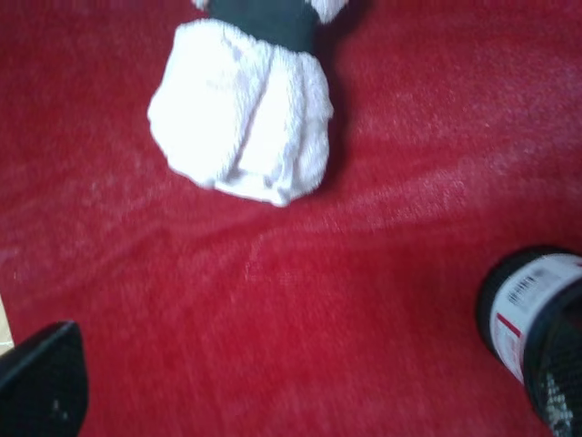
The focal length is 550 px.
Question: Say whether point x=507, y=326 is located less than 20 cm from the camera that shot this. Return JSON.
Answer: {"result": false}

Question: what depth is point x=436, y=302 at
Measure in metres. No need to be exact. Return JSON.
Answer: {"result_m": 0.33}

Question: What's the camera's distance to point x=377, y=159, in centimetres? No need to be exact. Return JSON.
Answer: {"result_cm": 33}

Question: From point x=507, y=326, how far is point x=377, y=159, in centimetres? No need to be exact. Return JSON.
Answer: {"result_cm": 12}

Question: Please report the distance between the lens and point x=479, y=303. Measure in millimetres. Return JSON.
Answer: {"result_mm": 326}

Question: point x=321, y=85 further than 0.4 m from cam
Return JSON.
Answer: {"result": false}

